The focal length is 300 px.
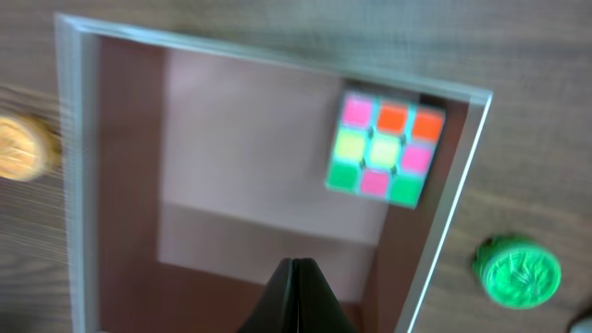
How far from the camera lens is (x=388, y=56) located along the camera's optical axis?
0.688 ft

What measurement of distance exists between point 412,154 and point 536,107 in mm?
119

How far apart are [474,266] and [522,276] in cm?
3.1

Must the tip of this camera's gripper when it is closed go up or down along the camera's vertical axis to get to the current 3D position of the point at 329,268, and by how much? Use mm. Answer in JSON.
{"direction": "down", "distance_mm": 55}

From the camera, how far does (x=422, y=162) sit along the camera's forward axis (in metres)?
0.167

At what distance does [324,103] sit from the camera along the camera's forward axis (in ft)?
0.727

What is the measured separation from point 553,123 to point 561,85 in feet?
0.085

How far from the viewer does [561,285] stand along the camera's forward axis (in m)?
0.243

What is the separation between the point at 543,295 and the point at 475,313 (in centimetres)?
5.5

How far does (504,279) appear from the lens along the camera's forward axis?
0.222 m

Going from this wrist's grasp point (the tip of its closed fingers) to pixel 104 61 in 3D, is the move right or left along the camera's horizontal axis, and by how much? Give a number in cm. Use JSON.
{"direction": "left", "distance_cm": 9.9}

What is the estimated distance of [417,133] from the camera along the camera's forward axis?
16.2 centimetres

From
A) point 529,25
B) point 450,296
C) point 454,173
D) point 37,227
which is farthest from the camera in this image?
point 37,227

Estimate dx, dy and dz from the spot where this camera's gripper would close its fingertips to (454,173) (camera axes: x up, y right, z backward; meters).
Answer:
(0.031, 0.078, -0.049)

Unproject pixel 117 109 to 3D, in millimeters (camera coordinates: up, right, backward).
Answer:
(33, -104, -177)

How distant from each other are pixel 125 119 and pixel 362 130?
0.145m

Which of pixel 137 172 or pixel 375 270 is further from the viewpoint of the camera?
pixel 375 270

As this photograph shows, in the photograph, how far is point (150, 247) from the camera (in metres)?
0.254

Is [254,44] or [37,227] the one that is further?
[37,227]

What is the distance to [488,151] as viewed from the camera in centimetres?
22.0

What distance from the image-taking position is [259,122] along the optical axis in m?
0.230

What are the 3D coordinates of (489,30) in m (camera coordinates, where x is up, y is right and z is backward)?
(0.091, 0.132, -0.199)

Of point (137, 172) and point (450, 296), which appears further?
point (450, 296)

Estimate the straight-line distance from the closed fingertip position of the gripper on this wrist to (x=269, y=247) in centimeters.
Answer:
17.0

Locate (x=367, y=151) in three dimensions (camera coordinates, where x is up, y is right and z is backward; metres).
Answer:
(0.008, 0.042, -0.169)

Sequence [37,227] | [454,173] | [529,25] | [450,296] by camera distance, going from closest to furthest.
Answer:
[454,173] < [529,25] < [450,296] < [37,227]

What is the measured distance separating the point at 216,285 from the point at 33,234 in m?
0.181
